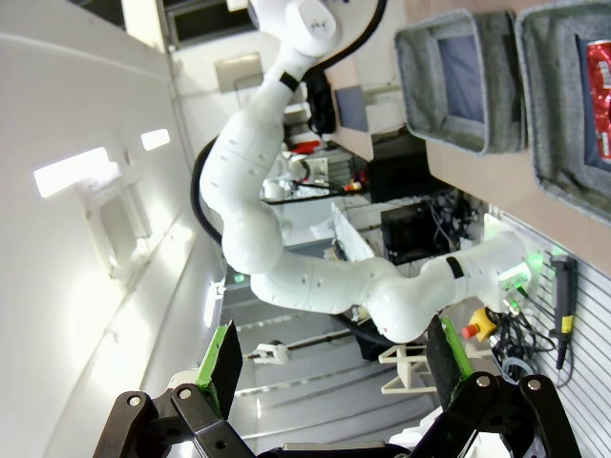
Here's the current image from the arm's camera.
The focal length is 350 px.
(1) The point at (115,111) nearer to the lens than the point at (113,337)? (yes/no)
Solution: No
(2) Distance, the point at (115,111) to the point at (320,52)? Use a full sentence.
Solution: The point at (115,111) and the point at (320,52) sit about 3.21 m from each other.
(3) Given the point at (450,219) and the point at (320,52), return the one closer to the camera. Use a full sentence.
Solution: The point at (450,219) and the point at (320,52) differ in depth, and the closer of them is the point at (320,52).
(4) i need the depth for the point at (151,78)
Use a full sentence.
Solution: The depth of the point at (151,78) is 4.27 m.
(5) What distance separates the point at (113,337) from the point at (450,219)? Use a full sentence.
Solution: The segment joining the point at (113,337) and the point at (450,219) has a length of 2.51 m.
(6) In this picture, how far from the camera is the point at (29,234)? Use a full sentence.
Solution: The z-distance from the camera to the point at (29,234) is 1.49 m.
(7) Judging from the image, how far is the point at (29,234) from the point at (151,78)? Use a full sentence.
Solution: In the real scene, the point at (29,234) and the point at (151,78) are separated by 3.62 m, point to point.
